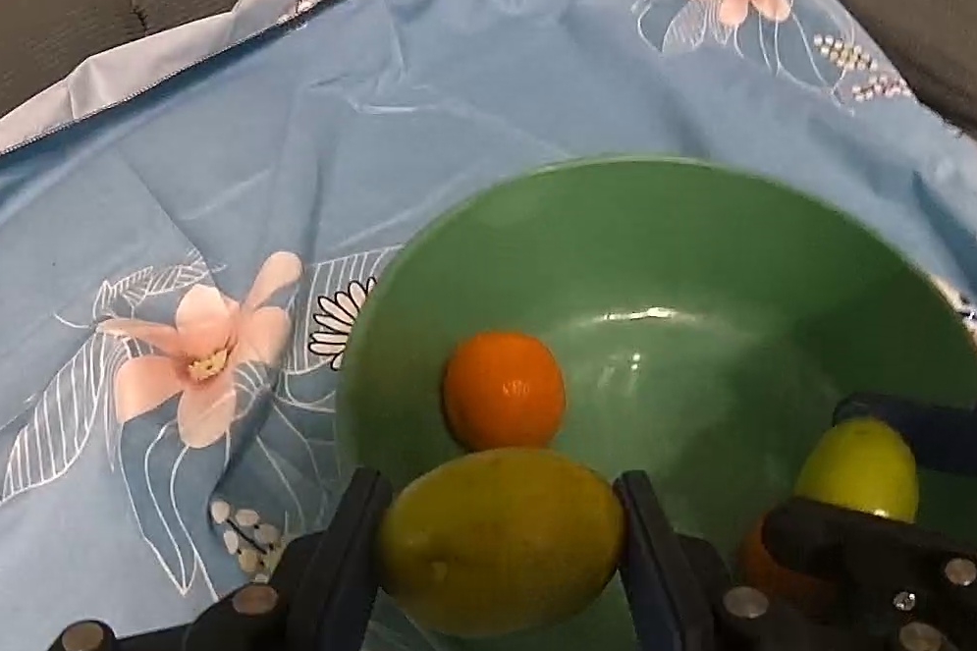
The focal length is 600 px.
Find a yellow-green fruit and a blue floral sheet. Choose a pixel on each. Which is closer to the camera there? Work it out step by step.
Yellow-green fruit: pixel (498, 541), depth ≈ 9.3 cm
Blue floral sheet: pixel (83, 421), depth ≈ 20.6 cm
Depths: 9.3 < 20.6
Closer: yellow-green fruit
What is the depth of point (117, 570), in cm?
18.7
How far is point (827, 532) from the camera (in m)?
0.110
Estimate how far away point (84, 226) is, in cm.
31.3
